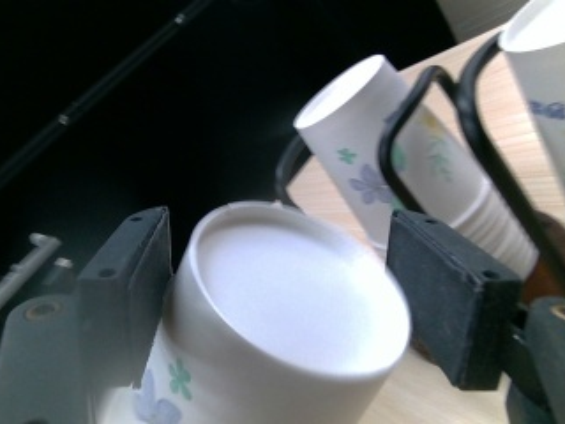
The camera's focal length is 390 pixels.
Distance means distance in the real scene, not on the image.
- Distance of the point at (253, 295) relative to the point at (281, 128)?
- Around 132.3 centimetres
- Quick one: depth of the point at (37, 143)?
- Around 104.2 centimetres
- Check whether the distance from the camera to the point at (361, 221) exceeds 10 centimetres.
- Yes
- What's the depth of the point at (452, 338) in this frame?
- Around 7.7 centimetres
- Guess how far the point at (414, 357) is from the lens.
- Around 23.1 centimetres
